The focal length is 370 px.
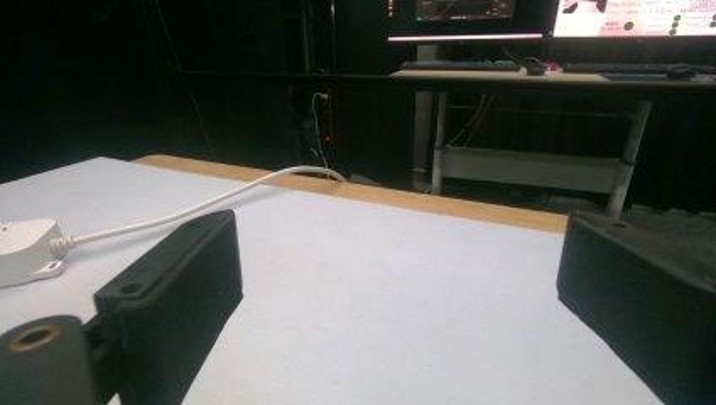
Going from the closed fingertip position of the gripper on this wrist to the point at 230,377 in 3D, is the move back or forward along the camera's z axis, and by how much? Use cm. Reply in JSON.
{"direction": "forward", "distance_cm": 11.1}

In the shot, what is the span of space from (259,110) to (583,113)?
161.4cm

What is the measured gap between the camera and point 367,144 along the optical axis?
2.28 metres

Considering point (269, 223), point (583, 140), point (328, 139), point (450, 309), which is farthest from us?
point (328, 139)

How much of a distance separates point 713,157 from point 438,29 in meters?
1.57

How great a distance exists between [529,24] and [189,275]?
171.5cm

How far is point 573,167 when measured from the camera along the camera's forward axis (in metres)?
1.64

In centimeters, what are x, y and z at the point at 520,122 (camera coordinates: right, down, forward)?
(91.5, -44.7, 204.7)

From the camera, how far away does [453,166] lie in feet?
6.08

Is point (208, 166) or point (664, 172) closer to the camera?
point (208, 166)

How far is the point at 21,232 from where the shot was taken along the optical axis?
0.33 meters

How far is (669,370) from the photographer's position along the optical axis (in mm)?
65

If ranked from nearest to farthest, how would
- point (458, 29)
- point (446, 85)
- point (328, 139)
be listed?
1. point (446, 85)
2. point (458, 29)
3. point (328, 139)

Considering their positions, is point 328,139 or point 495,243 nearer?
point 495,243

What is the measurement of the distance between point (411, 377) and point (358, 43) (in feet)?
6.88

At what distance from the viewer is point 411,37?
1.60 m

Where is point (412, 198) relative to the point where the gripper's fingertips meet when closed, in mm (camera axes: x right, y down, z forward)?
(65, -12, 378)

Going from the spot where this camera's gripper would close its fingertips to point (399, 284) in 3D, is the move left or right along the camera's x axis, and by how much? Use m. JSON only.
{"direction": "right", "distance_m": 0.026}

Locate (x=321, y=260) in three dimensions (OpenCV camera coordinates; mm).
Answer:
(-33, 55, 344)

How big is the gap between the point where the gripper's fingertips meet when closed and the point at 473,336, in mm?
180

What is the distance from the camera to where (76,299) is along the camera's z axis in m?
0.29

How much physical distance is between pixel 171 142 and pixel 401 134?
1.21 metres

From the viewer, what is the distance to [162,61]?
1.42m

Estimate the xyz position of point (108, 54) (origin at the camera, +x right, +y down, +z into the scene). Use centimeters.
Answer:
(-85.9, -50.9, 125.8)

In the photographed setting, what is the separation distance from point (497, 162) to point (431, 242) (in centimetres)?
153.6

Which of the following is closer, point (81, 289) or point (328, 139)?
point (81, 289)

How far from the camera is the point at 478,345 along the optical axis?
0.25 metres
